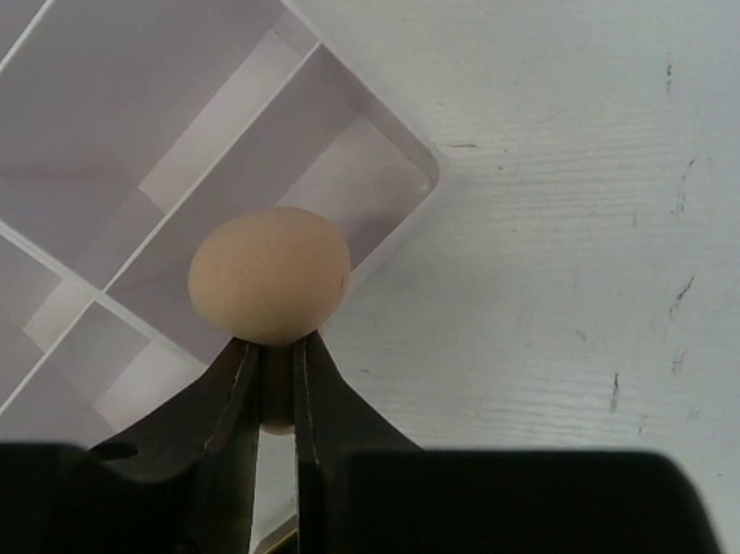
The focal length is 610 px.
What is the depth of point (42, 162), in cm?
19.3
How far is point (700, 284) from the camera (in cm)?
22.1
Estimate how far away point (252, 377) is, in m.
0.115
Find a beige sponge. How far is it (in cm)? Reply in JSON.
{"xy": [270, 277], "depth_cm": 13.4}
